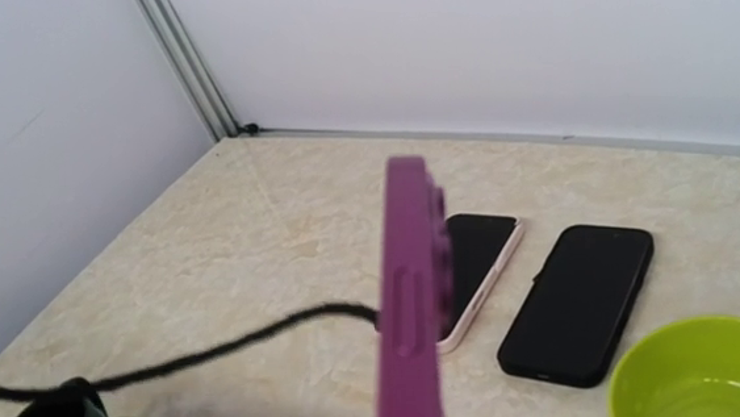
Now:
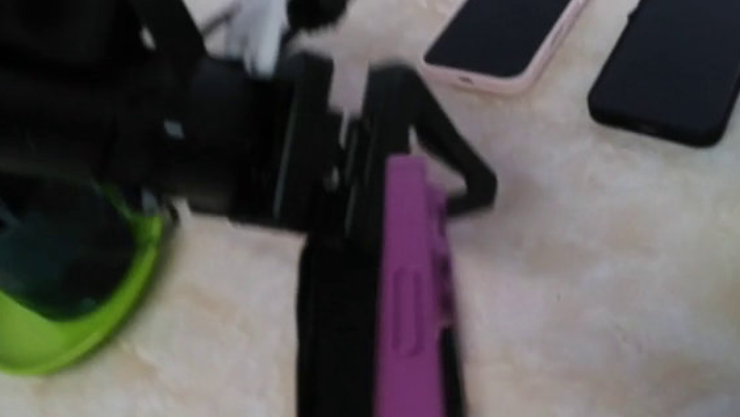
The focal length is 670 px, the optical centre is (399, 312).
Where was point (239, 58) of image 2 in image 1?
moved
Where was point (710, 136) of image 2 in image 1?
[591, 379]
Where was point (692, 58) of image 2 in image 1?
[581, 313]
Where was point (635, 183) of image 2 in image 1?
out of view
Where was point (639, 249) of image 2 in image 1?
out of view
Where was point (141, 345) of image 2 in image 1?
out of view
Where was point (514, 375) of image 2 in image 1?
out of view
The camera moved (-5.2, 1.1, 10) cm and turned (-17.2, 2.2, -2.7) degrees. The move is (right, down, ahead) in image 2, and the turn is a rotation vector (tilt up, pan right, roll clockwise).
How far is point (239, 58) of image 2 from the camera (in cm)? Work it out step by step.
In image 1: it moved, so can't triangulate
Estimated depth ≈ 24.9 cm
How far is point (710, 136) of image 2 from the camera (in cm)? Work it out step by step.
In image 1: (591, 379)
Lens distortion: too large to triangulate
Estimated depth ≈ 31.8 cm
